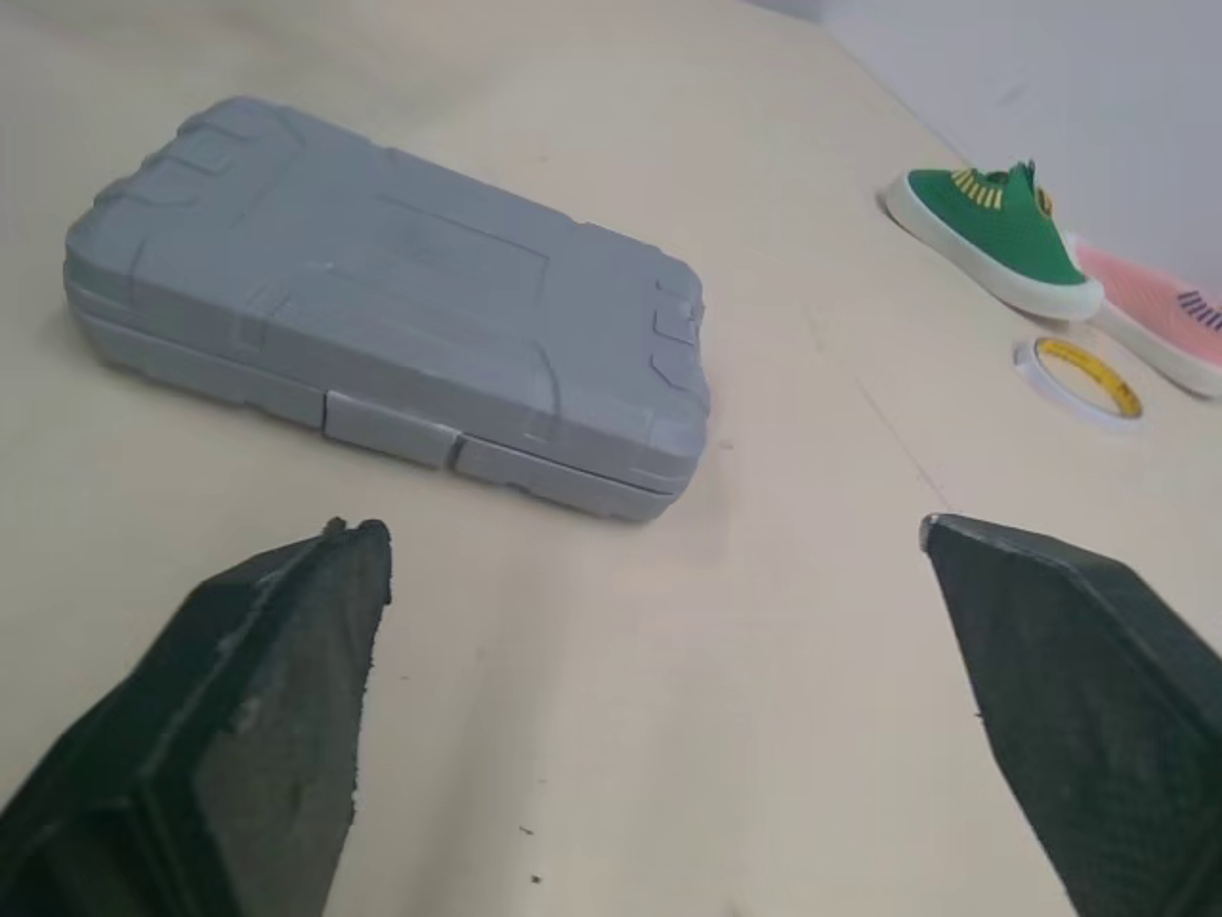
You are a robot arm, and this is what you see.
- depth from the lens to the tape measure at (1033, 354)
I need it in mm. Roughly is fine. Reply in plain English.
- The distance from the camera to the tape measure at (1033, 354) is 464 millimetres.
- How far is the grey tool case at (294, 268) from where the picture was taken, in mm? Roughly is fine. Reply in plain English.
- The grey tool case at (294, 268) has a depth from the camera of 214 millimetres.
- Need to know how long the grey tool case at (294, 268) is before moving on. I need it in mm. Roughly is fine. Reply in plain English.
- Physically, the grey tool case at (294, 268) is about 184 millimetres in length.
